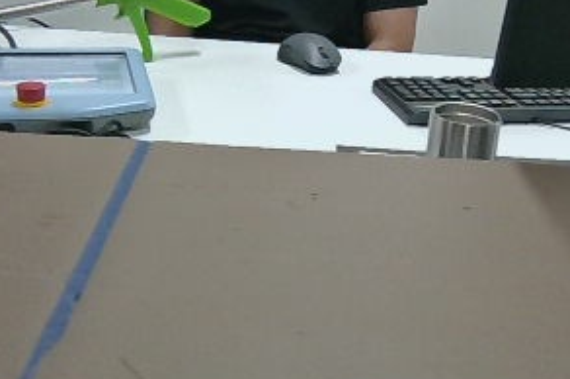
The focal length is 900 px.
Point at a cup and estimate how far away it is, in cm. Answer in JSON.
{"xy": [463, 129], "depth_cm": 70.6}
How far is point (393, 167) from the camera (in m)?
0.65
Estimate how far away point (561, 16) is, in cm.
73.1
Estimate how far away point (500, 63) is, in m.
0.73
